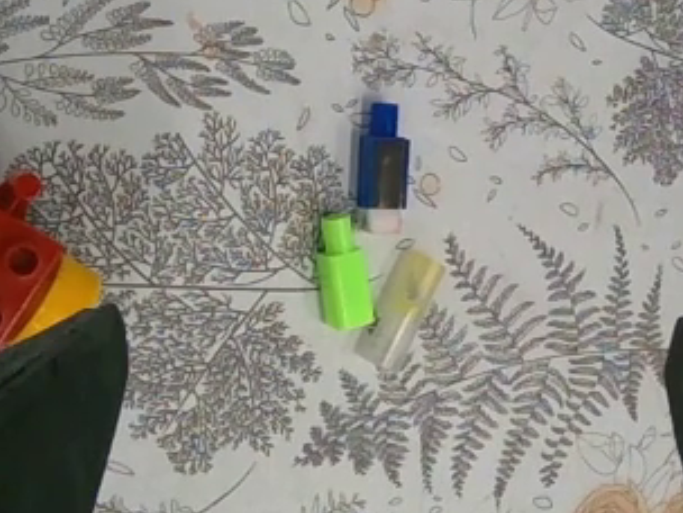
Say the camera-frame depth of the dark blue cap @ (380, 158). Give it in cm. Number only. 29.8
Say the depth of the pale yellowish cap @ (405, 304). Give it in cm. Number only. 31.6
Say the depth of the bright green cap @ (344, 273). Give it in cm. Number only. 29.9
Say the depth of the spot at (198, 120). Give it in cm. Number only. 28.5
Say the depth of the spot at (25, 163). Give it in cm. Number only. 26.7
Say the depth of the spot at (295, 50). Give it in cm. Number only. 29.4
